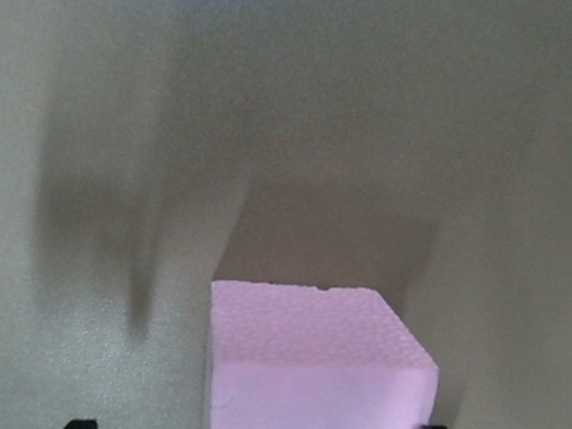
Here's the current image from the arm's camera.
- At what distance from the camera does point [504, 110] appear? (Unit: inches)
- 7.5 in
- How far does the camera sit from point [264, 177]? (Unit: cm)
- 18.4 cm
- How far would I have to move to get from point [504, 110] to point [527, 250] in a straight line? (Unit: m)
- 0.054 m
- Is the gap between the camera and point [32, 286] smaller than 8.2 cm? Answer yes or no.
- No
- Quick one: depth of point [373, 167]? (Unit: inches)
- 7.4 in
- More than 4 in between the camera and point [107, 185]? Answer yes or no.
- Yes
